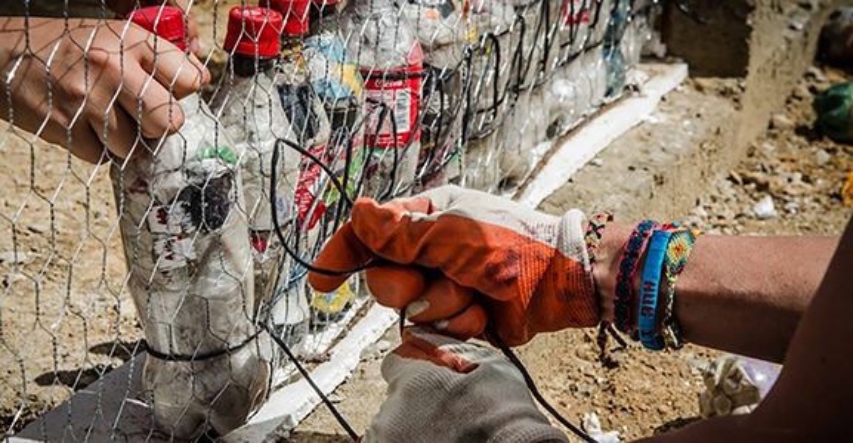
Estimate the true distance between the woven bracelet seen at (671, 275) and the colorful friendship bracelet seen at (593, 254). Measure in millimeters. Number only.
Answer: 43
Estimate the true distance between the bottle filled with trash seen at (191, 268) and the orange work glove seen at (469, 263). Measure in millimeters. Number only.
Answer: 147
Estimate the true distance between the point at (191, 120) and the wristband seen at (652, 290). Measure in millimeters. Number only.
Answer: 251
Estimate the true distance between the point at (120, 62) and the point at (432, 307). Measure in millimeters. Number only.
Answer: 198
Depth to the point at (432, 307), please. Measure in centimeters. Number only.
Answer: 71.0
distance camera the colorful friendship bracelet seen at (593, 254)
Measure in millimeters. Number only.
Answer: 727
